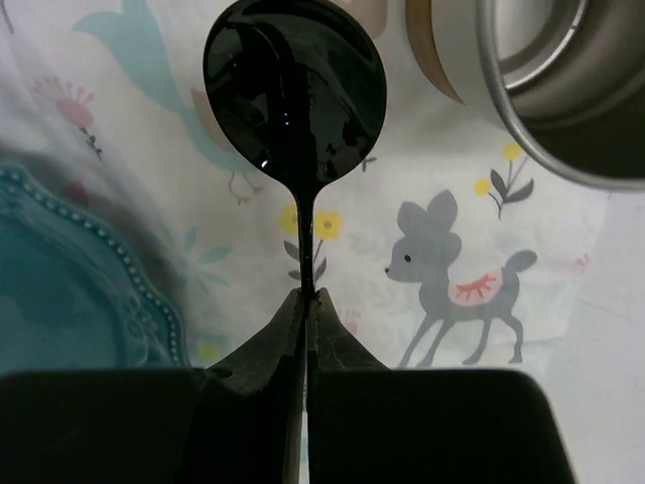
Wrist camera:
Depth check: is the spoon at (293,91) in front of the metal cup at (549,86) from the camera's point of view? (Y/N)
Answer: Y
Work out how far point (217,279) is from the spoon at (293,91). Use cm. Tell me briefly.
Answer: It comes to 10.2 centimetres.
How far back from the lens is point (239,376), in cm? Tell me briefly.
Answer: The depth is 7.1 centimetres.
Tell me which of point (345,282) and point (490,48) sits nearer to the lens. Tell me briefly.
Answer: The nearer one is point (490,48).
